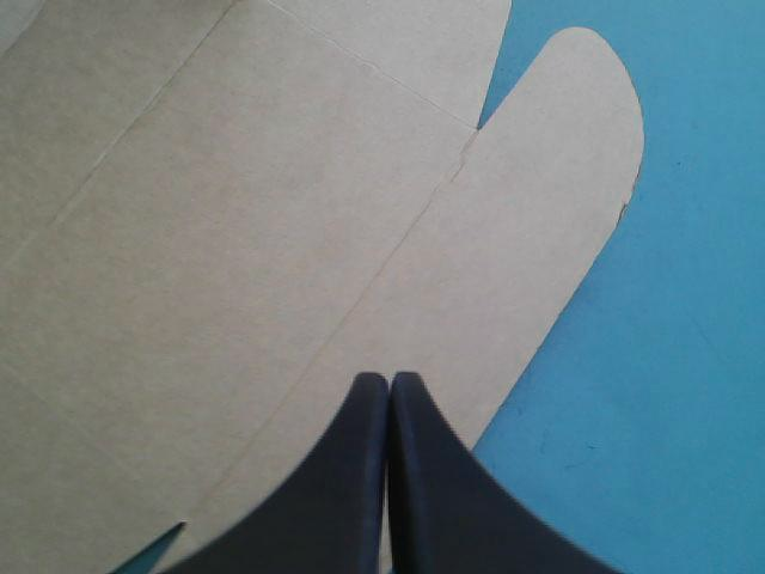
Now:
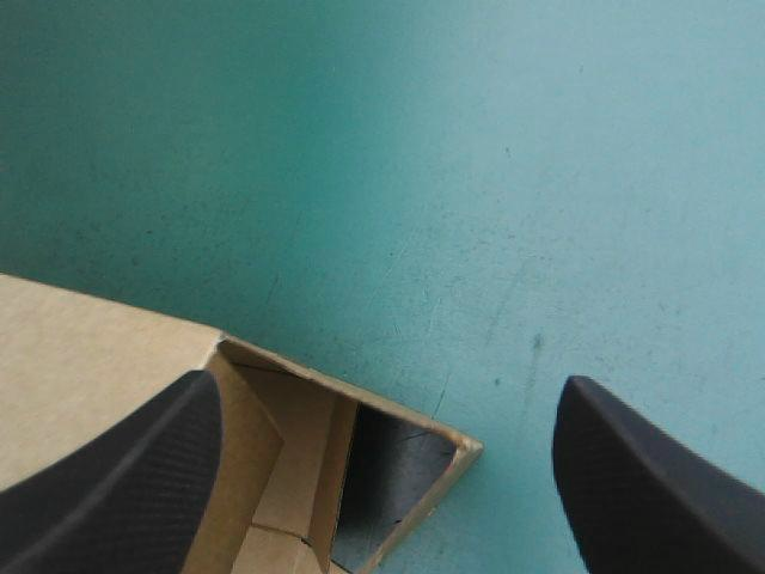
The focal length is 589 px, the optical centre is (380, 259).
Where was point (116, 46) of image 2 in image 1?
out of view
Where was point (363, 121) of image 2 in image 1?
out of view
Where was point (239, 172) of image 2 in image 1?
out of view
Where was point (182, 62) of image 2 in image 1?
out of view
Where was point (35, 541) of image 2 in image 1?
on the gripper
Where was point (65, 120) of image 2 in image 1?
out of view
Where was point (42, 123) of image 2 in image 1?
out of view
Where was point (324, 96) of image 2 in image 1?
out of view
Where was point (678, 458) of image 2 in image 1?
on the gripper
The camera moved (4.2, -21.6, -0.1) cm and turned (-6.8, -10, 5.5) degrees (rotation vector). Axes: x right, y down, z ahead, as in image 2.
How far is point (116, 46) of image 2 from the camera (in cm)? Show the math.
Same point in image 1: out of view, so can't triangulate
Estimated depth ≈ 55.0 cm
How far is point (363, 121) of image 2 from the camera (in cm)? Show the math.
Same point in image 1: out of view, so can't triangulate
Estimated depth ≈ 48.2 cm
